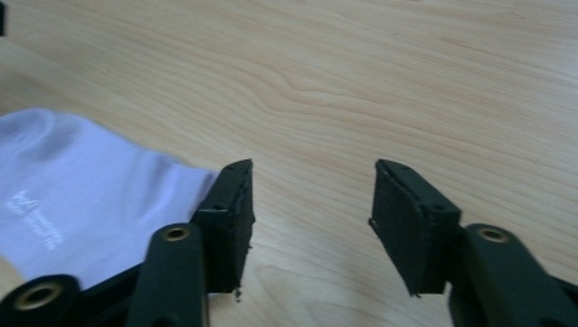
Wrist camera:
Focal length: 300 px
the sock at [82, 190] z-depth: 0.17 metres
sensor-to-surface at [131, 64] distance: 0.25 metres
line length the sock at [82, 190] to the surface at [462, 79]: 0.25 metres
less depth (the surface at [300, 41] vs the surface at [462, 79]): The surface at [462, 79]
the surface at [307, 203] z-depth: 0.15 metres
